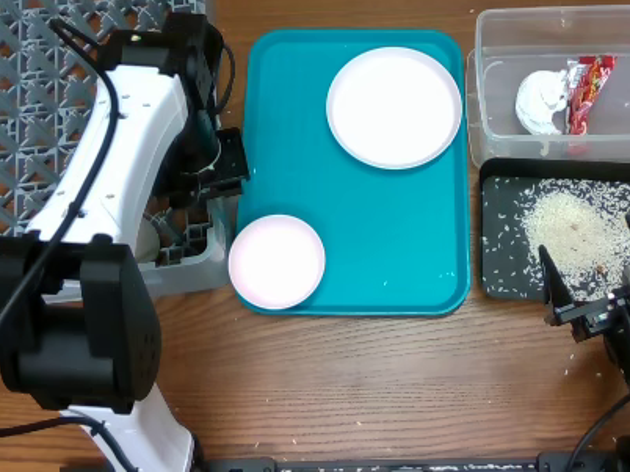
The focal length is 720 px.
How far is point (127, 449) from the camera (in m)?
0.58
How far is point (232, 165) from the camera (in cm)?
75.0
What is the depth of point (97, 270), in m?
0.45
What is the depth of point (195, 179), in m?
0.73
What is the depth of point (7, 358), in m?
0.47
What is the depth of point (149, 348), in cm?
50.5
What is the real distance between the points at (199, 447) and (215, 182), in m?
0.27
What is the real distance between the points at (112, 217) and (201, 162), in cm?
24.0
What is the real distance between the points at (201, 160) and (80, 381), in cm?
28.2
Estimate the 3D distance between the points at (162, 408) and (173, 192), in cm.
22.2
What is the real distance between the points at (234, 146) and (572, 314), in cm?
38.3
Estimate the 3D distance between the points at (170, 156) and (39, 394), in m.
0.27
